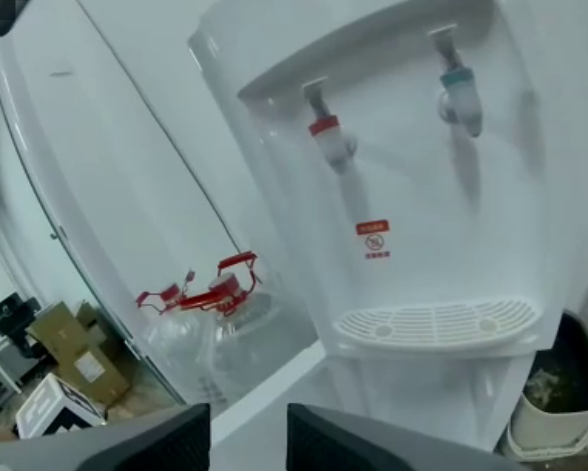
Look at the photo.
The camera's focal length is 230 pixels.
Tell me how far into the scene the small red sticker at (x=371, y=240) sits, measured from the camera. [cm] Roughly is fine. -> Around 26 cm
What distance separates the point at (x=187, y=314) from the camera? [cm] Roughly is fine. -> Around 55 cm
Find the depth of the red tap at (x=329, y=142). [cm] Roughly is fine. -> Around 20 cm
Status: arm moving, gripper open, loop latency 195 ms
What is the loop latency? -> The loop latency is 195 ms.
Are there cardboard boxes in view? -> Yes, there are cardboard boxes on the left.
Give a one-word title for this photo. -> Dispenser
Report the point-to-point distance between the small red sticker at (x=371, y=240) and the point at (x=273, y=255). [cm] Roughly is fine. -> Around 37 cm
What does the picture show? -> A tilted wrist-camera view shows a white appliance with two taps, with clear plastic bottles and cardboard boxes to the left.
